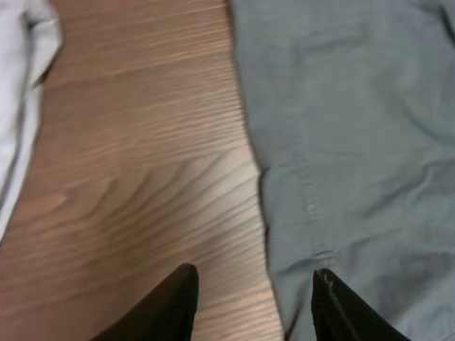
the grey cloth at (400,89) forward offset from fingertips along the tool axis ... 24.1 centimeters
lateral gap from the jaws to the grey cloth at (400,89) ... Right: 14.3 centimeters
